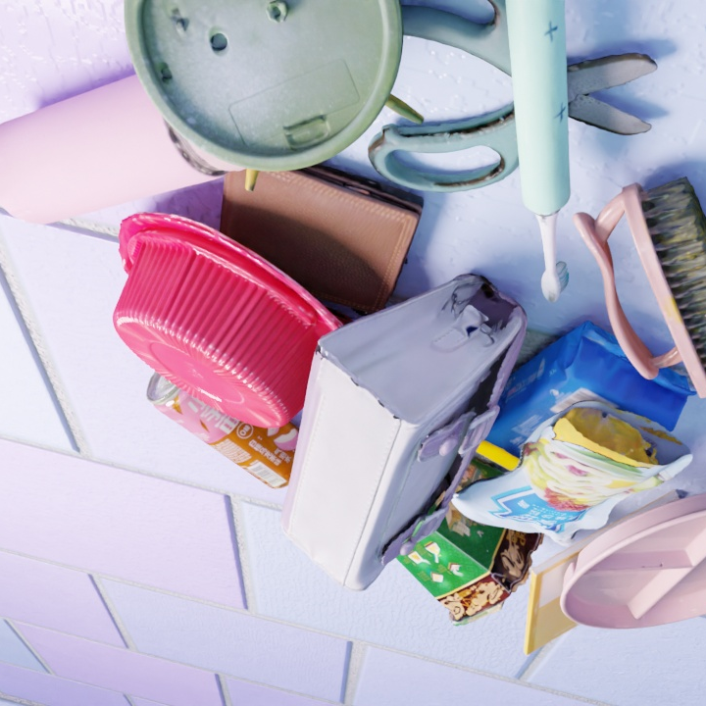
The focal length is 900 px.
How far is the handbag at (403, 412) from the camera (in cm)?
61.0
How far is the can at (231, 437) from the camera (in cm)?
76.7
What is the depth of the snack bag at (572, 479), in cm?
64.9
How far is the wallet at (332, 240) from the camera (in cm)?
56.7
